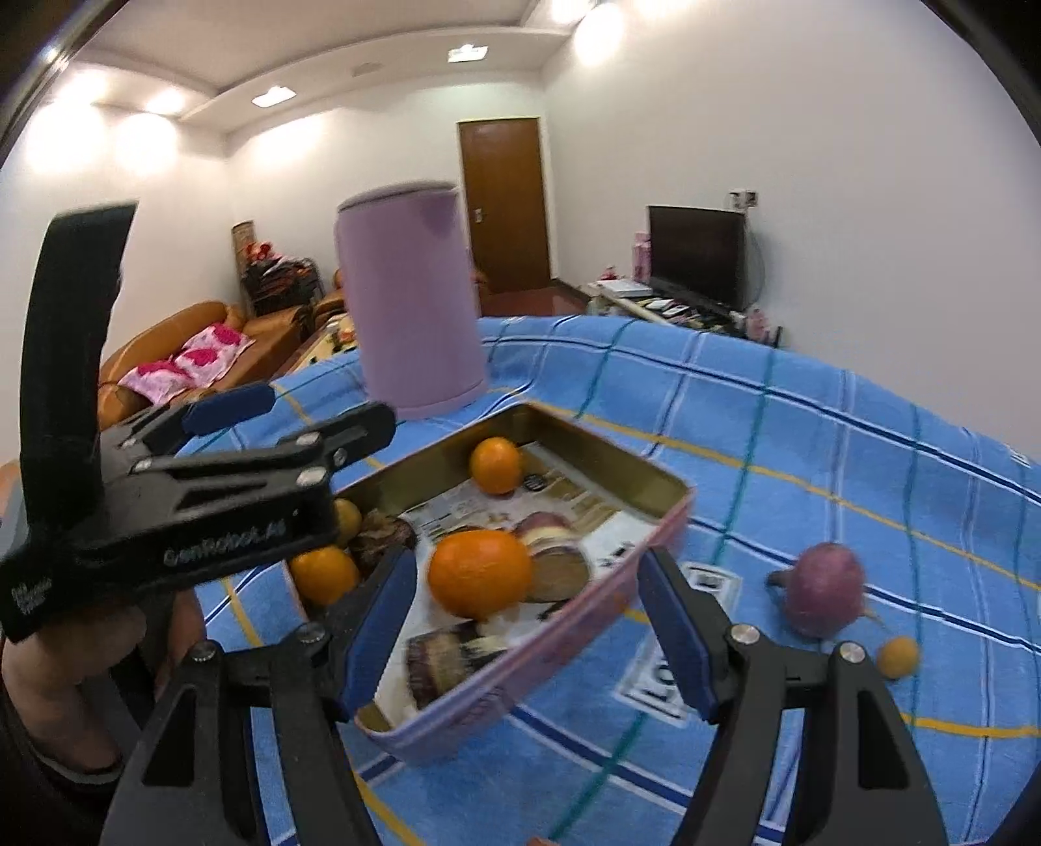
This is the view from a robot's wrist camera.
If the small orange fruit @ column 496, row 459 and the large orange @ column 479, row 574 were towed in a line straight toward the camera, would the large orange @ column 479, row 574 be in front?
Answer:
Yes
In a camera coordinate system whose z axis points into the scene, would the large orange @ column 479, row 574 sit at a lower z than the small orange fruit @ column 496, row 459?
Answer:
Yes
